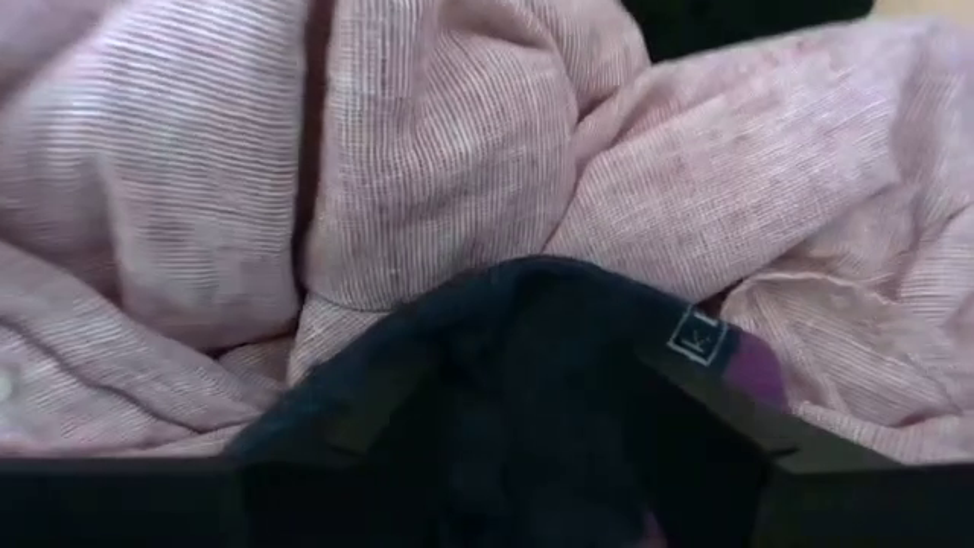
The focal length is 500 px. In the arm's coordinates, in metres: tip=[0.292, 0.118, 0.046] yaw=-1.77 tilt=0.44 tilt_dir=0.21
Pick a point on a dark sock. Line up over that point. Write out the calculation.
Dark sock: pixel (518, 379)
Spot straight below the gripper: (537, 359)
Offset right in the image ≈ -0.004 m
Offset up in the image ≈ -0.003 m
Image right, in the arm's axes = (cos(yaw), sin(yaw)) = (cos(-1.77), sin(-1.77)) = (-0.198, -0.980)
Image up, in the arm's axes = (-sin(yaw), cos(yaw)) = (0.980, -0.198)
Move = offset right × image right + offset up × image up = -0.004 × (-0.198, -0.980) + (-0.003) × (0.980, -0.198) = (-0.002, 0.005) m
New position = tip + move = (0.292, 0.118) + (-0.002, 0.005) = (0.290, 0.123) m
Distance to move = √((-0.002)² + 0.005²) = 0.005 m
Lined up to begin with (within 0.02 m)? 0.005 < 0.02, so yes
